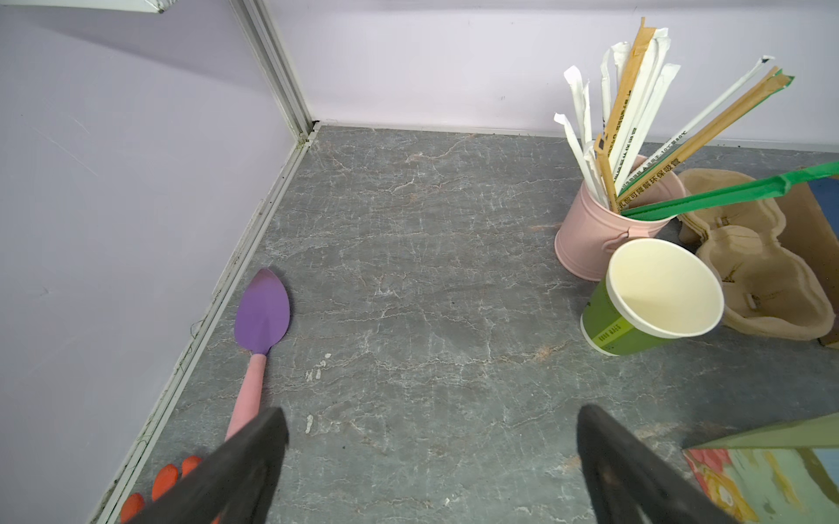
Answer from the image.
The approach-axis offset between the TCP and the pink cup at pixel column 592, row 233 is 23.9 cm.
The TCP must translate sideways to align with the green paper cup at pixel column 656, row 301, by 24.4 cm right.
For the fingertips to be even with the purple spatula, the arm must advance 25.6 cm.
To be level with the green paper cup at pixel column 656, row 301, the gripper must still advance 19.1 cm.
